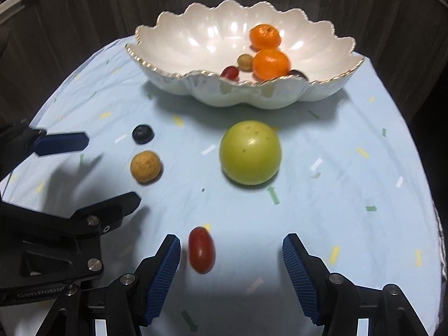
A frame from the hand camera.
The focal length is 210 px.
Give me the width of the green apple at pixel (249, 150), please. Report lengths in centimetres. 4.5 cm.
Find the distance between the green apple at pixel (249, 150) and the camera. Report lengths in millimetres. 138 mm.
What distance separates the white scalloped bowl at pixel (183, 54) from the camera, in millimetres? 260 mm.
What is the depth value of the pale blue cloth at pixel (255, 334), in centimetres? 11.0 cm.
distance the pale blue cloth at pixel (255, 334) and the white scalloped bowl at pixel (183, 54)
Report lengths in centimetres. 33.6 cm.
